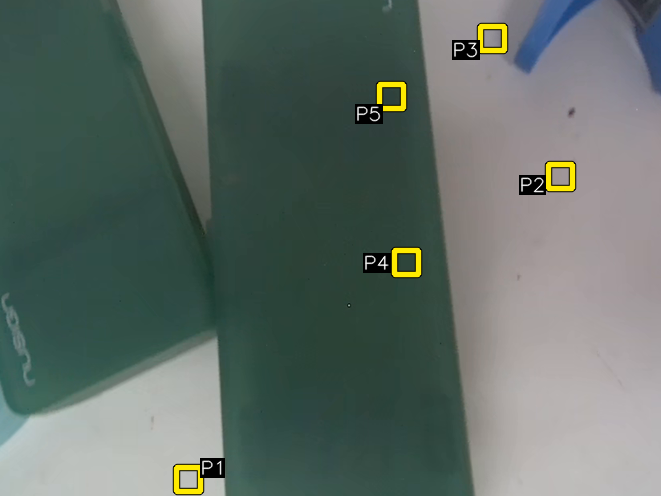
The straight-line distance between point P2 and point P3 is 51 mm.
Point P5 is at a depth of 167 mm.
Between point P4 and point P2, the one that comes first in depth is point P4.
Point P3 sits 192 mm from the camera.
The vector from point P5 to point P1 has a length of 132 mm.
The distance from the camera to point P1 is 174 mm.
